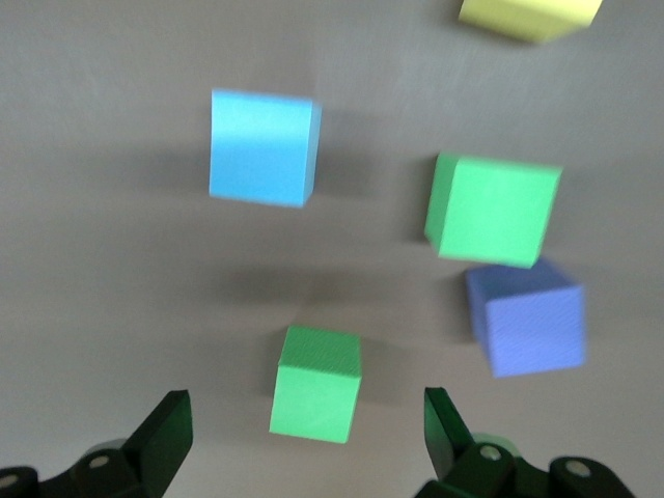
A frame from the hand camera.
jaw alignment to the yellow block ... right 124 mm, up 185 mm
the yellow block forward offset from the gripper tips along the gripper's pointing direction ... 89 mm
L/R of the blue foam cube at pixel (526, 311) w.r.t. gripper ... right
